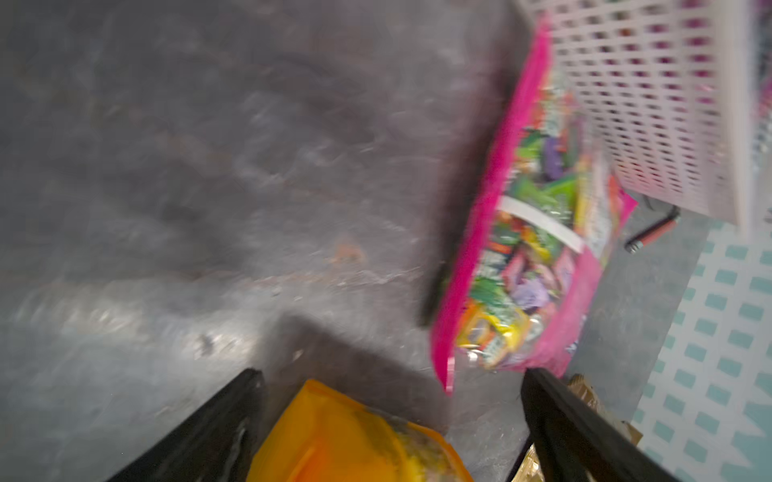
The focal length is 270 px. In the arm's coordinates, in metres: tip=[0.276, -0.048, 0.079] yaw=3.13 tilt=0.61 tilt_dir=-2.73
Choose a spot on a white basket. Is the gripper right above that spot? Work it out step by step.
White basket: pixel (658, 62)
Spot straight below the gripper: (324, 304)
Gap right in the picture: about 0.156 m
Gap up in the picture: about 0.119 m
Picture right, in the arm's axes = (cos(yaw), sin(yaw)) = (cos(3.13), sin(3.13)) = (-1.000, 0.012)
Picture up, in the arm's axes = (-sin(yaw), cos(yaw)) = (-0.012, -1.000)
Move = gap right * picture right + gap up * picture up = 0.156 * (-1.000, 0.012) + 0.119 * (-0.012, -1.000) = (-0.157, -0.117) m
New position = tip + move = (0.276, -0.048) + (-0.157, -0.117) = (0.119, -0.165) m
Distance to move = sqrt((-0.157)^2 + (-0.117)^2) = 0.196 m
Lined up (within 0.02 m)? 0.196 >= 0.02, so no
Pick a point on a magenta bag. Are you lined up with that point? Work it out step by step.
Magenta bag: pixel (553, 208)
Spot straight below the gripper: (324, 304)
Gap right in the picture: about 0.148 m
Gap up in the picture: about 0.044 m
Picture right, in the arm's axes = (cos(yaw), sin(yaw)) = (cos(3.13), sin(3.13)) = (-1.000, 0.012)
Picture up, in the arm's axes = (-sin(yaw), cos(yaw)) = (-0.012, -1.000)
Move = gap right * picture right + gap up * picture up = 0.148 * (-1.000, 0.012) + 0.044 * (-0.012, -1.000) = (-0.149, -0.042) m
New position = tip + move = (0.276, -0.048) + (-0.149, -0.042) = (0.127, -0.090) m
Distance to move = sqrt((-0.149)^2 + (-0.042)^2) = 0.155 m
Lined up (within 0.02 m)? 0.155 >= 0.02, so no
